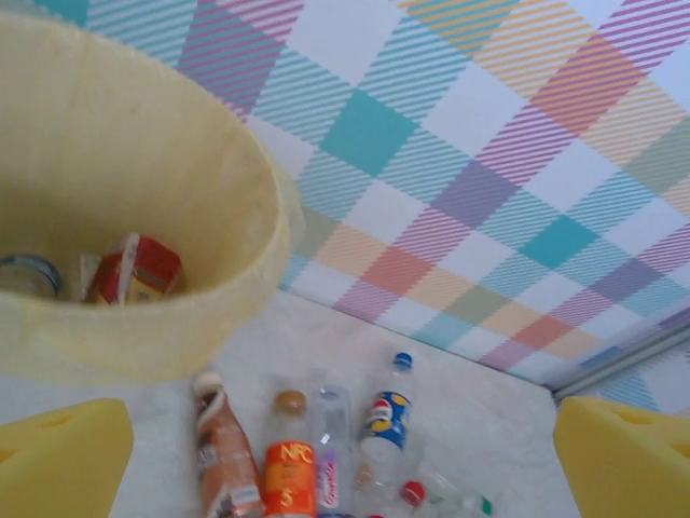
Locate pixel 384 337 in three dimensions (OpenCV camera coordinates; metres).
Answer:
(0.081, 0.136, 0.752)

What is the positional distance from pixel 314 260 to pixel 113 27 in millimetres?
380

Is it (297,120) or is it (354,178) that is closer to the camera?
(297,120)

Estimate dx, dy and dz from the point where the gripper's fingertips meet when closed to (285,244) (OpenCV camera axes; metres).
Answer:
(-0.040, -0.047, 0.221)

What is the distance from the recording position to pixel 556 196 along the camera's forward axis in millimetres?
575

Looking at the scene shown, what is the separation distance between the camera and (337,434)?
0.536m

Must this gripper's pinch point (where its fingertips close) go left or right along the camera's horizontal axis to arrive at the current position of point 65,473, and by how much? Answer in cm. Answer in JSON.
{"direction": "left", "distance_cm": 4.6}

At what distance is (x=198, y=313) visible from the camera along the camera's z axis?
0.245m

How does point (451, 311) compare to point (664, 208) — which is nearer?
point (664, 208)

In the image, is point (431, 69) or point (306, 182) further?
point (306, 182)

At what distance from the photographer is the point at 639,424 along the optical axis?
0.076m

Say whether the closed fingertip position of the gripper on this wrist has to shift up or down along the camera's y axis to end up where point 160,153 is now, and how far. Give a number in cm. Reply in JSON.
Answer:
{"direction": "up", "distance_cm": 13.7}

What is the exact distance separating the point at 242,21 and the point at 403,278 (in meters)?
0.432

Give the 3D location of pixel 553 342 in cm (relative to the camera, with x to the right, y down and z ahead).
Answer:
(42.8, 16.4, 83.8)

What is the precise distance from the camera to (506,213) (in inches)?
23.40

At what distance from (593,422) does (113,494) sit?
3.85 inches

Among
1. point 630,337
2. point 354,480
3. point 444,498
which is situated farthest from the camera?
point 630,337

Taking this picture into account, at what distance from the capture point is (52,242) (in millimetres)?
454

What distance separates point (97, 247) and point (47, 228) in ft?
0.166

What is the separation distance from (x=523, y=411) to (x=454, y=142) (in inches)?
23.34

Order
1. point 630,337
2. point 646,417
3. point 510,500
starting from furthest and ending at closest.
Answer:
point 630,337, point 510,500, point 646,417

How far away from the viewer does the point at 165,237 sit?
44.9 centimetres

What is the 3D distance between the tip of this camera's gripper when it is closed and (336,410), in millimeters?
496

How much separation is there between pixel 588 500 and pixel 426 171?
48.9 cm

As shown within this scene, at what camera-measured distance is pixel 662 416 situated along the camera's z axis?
0.080 meters

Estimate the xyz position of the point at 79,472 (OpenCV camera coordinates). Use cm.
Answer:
(-4.5, 3.7, 7.3)

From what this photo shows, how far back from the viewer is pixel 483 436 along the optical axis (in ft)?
2.404
